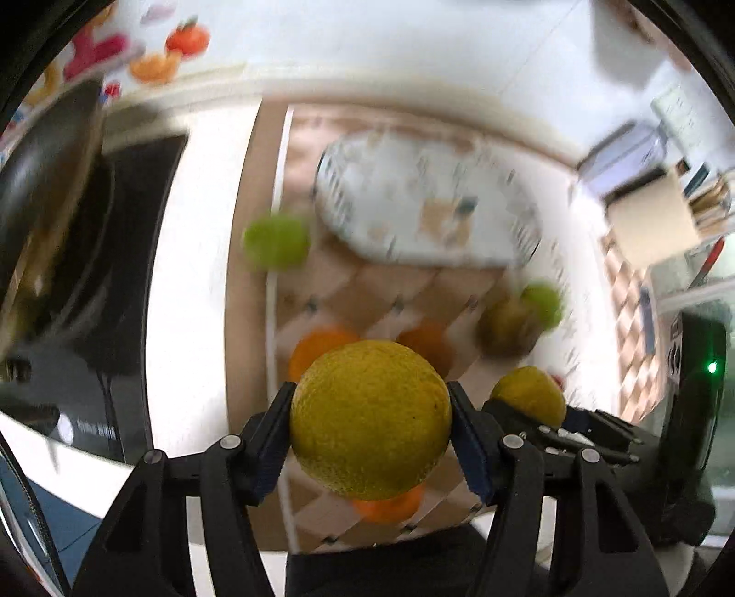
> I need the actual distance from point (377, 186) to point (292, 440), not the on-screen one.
Approximately 279 mm
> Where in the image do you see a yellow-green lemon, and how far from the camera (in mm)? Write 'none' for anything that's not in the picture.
(371, 420), 78 mm
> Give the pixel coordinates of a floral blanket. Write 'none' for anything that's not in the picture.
none
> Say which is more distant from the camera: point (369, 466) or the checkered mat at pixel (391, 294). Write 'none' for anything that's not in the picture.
The checkered mat at pixel (391, 294)
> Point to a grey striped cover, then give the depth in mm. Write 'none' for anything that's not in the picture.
none
